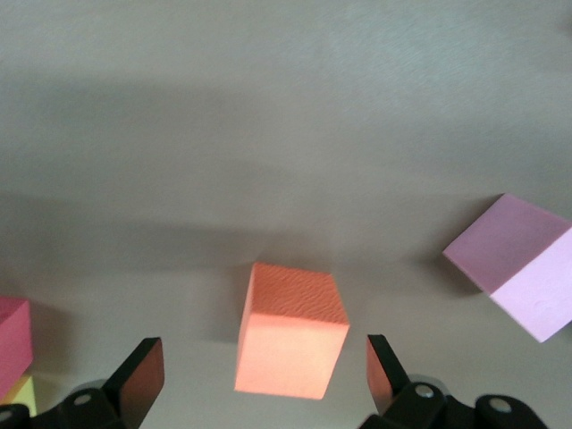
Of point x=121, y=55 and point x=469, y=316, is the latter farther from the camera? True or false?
True

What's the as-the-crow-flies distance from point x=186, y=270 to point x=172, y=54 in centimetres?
~14.3 cm

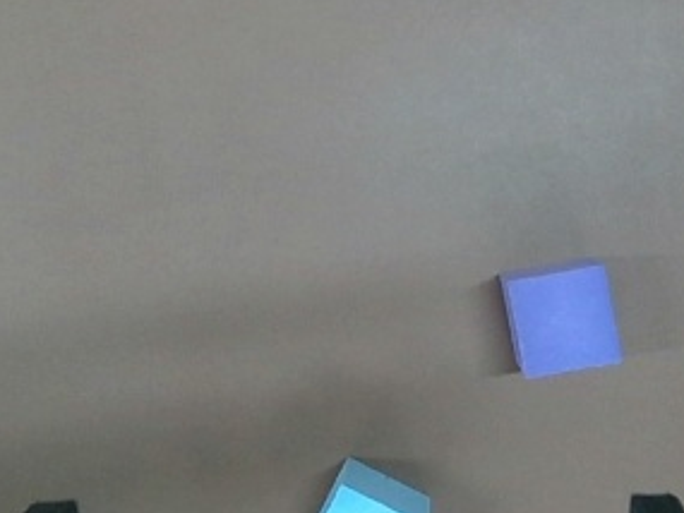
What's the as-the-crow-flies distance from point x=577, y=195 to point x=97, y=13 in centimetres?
~34.1 cm

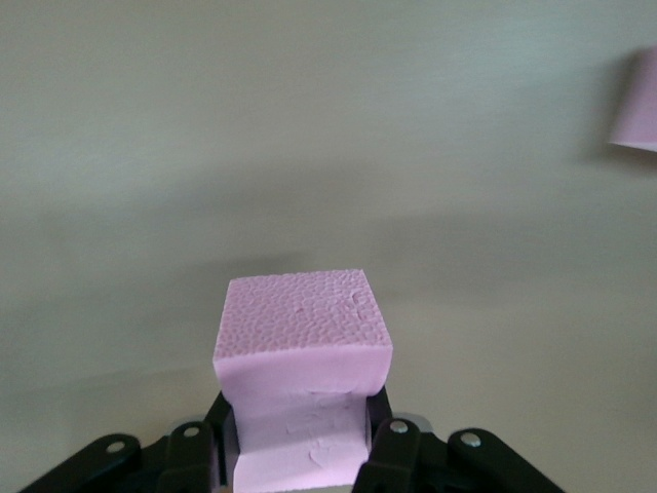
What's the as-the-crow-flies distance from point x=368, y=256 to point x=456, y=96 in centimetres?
~12.1 cm

